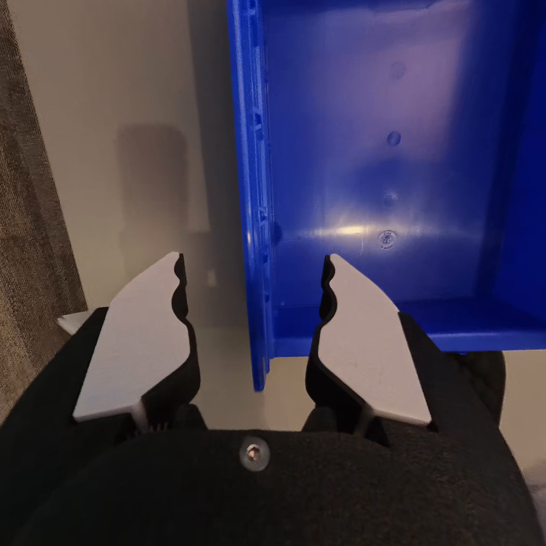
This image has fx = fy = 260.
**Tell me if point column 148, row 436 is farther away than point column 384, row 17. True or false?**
False

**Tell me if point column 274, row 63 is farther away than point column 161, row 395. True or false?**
True

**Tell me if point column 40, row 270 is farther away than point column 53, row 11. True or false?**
True

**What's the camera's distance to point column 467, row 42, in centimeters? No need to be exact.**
~19cm

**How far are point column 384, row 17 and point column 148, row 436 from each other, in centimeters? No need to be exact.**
~26cm

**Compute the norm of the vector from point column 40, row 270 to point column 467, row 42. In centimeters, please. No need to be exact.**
~130cm

